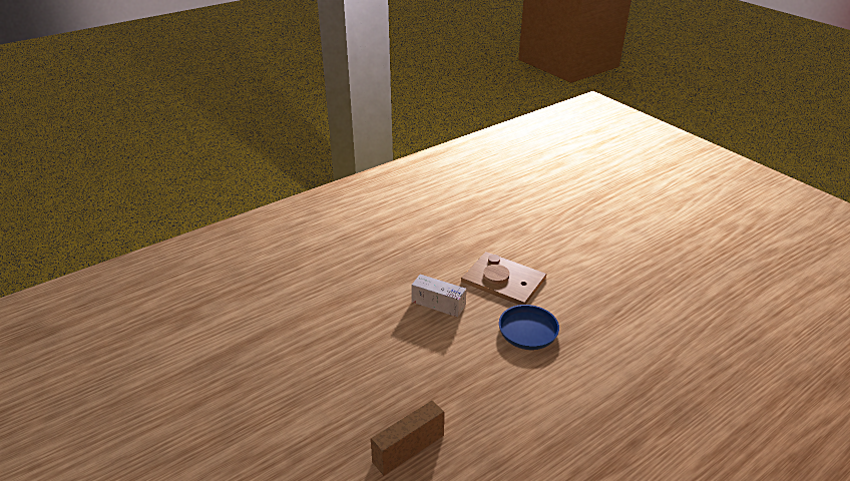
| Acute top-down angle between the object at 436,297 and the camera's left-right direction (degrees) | 26 degrees |
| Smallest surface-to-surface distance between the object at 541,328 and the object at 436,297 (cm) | 6.3cm |
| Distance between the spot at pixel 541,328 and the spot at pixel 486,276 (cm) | 13.4cm |
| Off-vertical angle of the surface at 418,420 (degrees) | 89 degrees |
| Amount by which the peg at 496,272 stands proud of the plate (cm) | 0.8cm |
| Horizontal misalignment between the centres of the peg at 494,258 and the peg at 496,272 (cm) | 4.1cm |
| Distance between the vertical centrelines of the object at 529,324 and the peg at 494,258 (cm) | 16.8cm |
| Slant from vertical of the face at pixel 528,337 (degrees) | 90 degrees |
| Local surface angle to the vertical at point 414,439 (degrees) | 0 degrees |
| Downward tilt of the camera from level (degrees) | 36 degrees |
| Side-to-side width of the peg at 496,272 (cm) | 4.3cm |
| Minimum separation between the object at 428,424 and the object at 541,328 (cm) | 18.4cm |
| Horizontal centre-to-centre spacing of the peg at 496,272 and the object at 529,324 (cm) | 12.8cm |
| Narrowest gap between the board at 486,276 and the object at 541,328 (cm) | 1.1cm |
